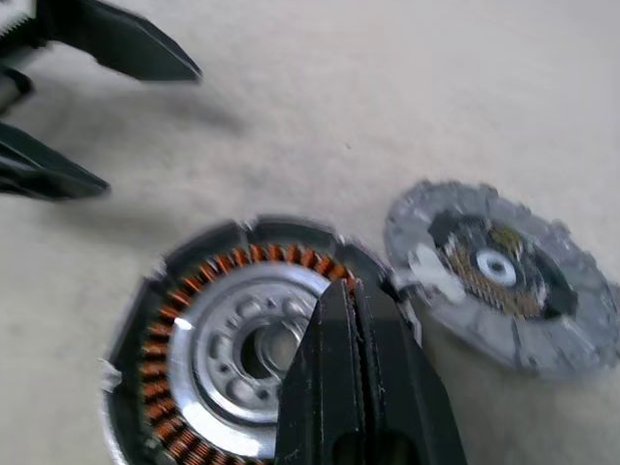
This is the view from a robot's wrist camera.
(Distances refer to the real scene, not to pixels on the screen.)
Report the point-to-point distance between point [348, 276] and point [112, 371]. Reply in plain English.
My estimate is 2.9 in.
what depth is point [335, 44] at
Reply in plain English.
Looks like 10.0 in.
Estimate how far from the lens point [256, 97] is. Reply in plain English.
That's 8.5 in.
